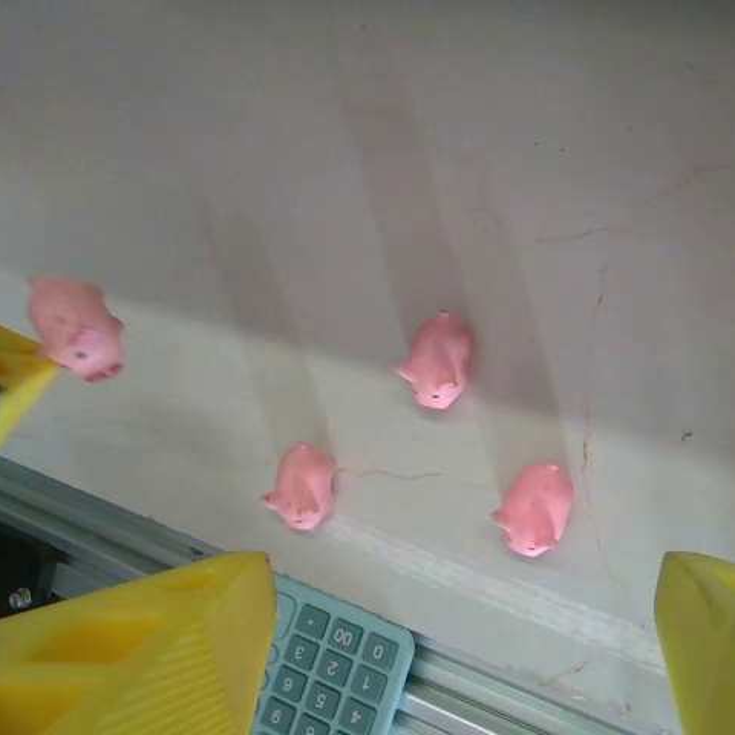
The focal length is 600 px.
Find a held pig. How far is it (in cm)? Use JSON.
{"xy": [77, 326], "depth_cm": 24.9}
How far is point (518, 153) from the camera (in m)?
0.311
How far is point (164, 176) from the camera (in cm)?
38.6
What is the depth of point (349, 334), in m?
0.340
